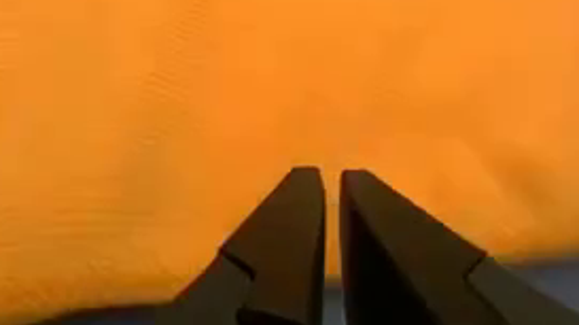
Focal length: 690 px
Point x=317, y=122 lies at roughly 17.0 cm from the camera.
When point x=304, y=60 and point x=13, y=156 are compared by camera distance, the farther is point x=304, y=60.
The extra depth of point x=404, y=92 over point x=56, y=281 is 3.7 cm.
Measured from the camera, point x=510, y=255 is 16.4 cm away.
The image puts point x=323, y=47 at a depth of 17.8 cm.
